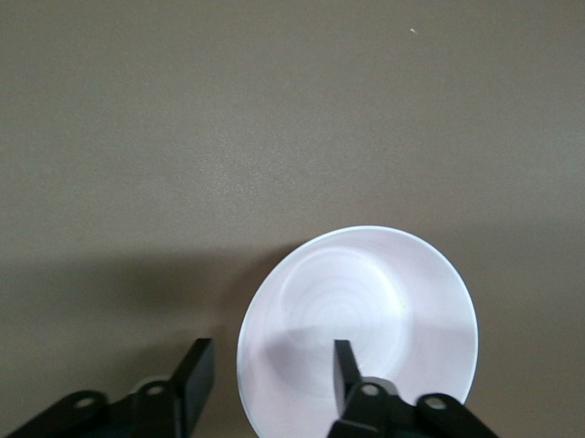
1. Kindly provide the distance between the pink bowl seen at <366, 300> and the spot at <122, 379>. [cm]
13.6 cm.
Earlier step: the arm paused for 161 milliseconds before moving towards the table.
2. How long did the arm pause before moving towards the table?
The arm paused for 161 milliseconds.
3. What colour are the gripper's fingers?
Black
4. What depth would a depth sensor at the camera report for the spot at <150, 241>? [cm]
18.0 cm.
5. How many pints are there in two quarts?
Four pints
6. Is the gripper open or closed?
It is open.
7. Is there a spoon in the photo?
No, there is no spoon in the photo.
